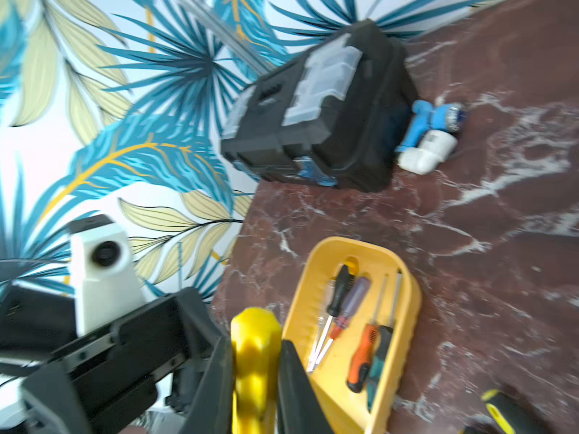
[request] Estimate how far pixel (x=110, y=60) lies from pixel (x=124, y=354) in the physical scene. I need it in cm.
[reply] About 65.2 centimeters
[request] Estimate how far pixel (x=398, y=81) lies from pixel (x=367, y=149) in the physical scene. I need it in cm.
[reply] About 11.9 centimeters
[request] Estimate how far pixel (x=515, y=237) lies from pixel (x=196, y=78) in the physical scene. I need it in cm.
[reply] About 74.4 centimeters
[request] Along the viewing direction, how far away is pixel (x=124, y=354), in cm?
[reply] About 17.6 centimeters
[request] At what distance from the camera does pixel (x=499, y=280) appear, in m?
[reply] About 0.304 meters
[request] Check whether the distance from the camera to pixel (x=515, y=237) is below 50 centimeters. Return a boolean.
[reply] True
